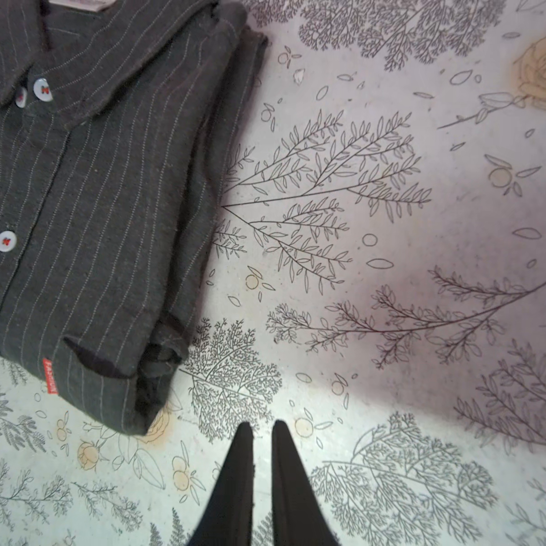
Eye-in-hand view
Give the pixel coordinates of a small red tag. (49, 376)
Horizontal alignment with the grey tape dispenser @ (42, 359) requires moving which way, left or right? I can't spot any grey tape dispenser.
